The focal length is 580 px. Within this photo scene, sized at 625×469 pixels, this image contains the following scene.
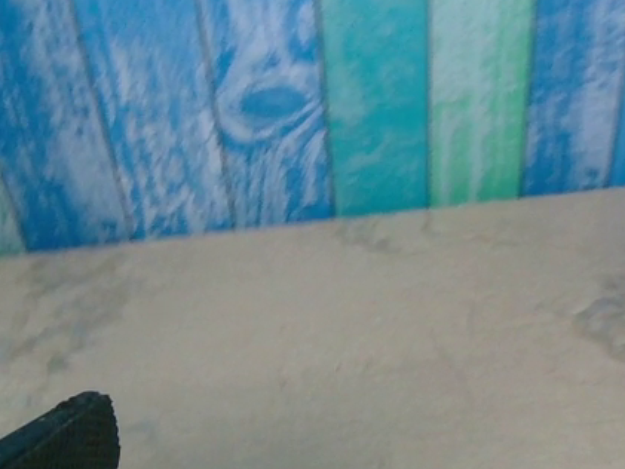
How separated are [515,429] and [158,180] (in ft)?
1.21

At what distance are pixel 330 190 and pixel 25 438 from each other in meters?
0.48

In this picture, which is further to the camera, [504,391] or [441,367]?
[441,367]

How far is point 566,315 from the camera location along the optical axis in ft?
1.33

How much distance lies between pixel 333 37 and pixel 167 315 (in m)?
0.26

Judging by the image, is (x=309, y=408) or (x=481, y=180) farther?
(x=481, y=180)

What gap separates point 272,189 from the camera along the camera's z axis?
1.810 ft

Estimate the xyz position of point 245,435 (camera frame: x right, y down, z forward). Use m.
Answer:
(-0.038, 0.118, 0.348)

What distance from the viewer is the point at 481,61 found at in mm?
503

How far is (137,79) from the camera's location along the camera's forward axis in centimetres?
49.5

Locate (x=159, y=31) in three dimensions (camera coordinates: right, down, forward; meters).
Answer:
(-0.123, -0.164, 0.478)

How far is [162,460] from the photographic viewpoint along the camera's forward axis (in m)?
0.34

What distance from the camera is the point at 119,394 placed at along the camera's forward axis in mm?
386

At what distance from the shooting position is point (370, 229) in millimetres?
530

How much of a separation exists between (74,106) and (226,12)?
5.90 inches

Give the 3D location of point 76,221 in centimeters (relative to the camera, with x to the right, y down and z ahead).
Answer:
(-21.4, -1.2, 55.3)

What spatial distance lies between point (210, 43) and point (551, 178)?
1.151 feet

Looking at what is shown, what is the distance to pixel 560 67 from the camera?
50.9 centimetres

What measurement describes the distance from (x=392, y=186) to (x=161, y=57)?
236 mm

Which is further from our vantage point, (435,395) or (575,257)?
(575,257)

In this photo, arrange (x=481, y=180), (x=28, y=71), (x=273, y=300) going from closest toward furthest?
(x=273, y=300), (x=28, y=71), (x=481, y=180)

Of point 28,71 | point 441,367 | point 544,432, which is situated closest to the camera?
point 544,432

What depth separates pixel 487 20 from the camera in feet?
1.59
